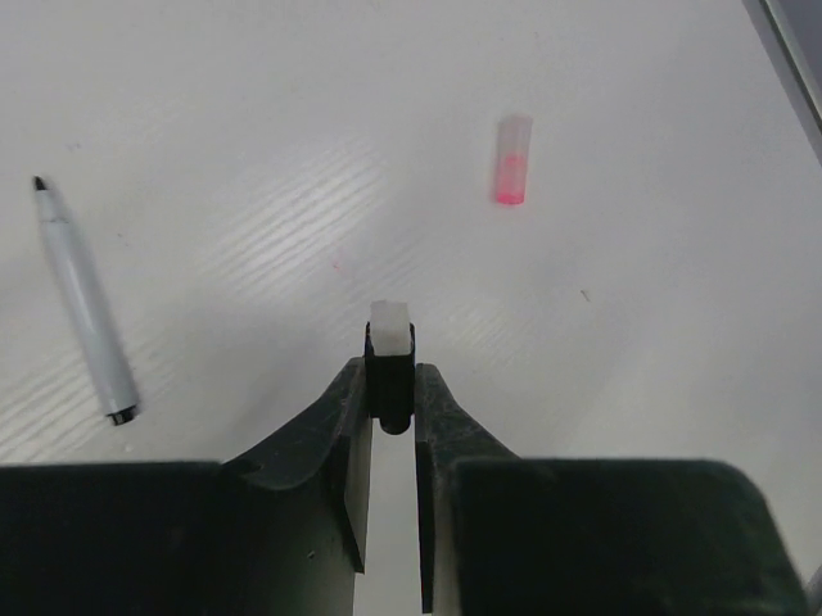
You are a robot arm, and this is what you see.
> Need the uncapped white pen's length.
3.5 in
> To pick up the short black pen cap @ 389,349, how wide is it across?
0.5 in
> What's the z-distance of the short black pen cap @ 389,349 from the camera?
4.7 in
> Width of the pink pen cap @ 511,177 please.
0.6 in
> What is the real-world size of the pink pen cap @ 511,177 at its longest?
1.7 in
